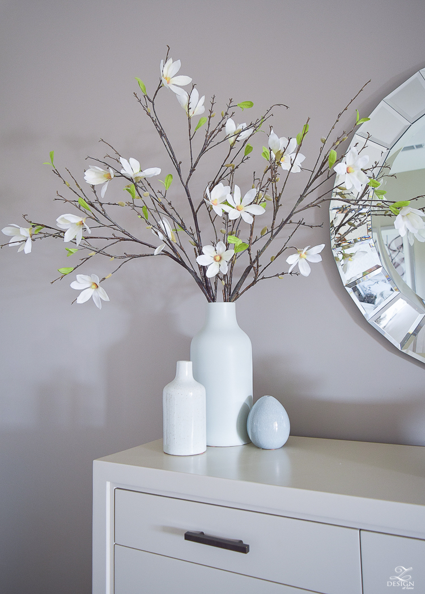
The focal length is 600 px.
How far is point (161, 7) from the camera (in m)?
1.846
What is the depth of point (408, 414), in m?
1.440
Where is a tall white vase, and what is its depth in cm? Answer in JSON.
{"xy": [224, 374], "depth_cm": 138.2}
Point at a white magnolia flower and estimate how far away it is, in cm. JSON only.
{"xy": [352, 170], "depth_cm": 128.1}
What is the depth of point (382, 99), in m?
1.494
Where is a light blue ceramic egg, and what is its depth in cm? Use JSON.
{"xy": [268, 423], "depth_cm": 132.6}
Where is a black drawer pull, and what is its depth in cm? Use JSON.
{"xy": [217, 542], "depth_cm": 113.0}
